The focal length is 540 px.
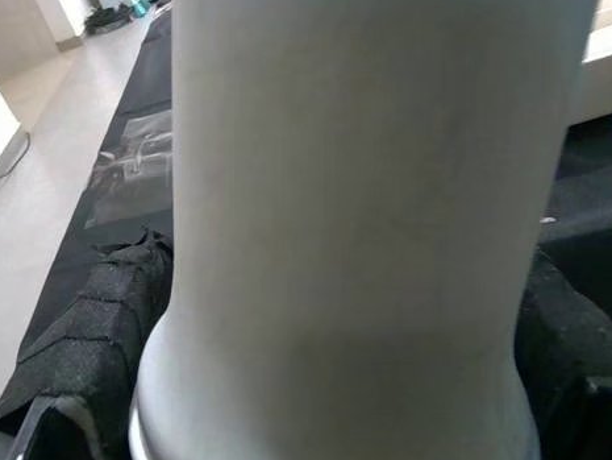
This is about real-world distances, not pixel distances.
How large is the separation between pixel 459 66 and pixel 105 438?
5.5cm

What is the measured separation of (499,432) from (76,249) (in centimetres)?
30.6

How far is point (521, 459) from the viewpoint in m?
0.065

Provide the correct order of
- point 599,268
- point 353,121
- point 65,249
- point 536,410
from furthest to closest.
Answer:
point 65,249
point 599,268
point 536,410
point 353,121

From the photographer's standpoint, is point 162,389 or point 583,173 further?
point 583,173

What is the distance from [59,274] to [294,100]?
294 mm

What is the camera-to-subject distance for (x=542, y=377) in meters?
0.071

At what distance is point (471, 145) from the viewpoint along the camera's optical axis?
0.052 metres

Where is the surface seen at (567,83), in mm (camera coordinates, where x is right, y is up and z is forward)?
(26, 15, 55)

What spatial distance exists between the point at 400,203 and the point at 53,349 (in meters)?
0.045

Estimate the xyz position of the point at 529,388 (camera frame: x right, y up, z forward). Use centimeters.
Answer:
(2.9, -2.0, 7.2)

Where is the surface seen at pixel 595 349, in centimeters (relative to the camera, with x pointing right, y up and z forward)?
(3.5, -1.4, 6.8)

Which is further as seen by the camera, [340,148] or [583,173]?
[583,173]

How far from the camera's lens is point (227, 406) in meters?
0.058

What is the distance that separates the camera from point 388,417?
0.191 ft

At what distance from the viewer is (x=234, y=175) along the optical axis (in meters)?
0.057

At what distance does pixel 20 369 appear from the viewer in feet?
0.206

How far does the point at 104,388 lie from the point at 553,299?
0.194 ft

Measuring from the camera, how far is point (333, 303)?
0.057 m

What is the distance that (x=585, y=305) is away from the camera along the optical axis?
7.5 cm

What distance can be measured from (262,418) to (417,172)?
0.030m

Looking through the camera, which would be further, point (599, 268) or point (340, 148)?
point (599, 268)

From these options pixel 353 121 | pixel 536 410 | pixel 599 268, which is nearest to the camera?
pixel 353 121
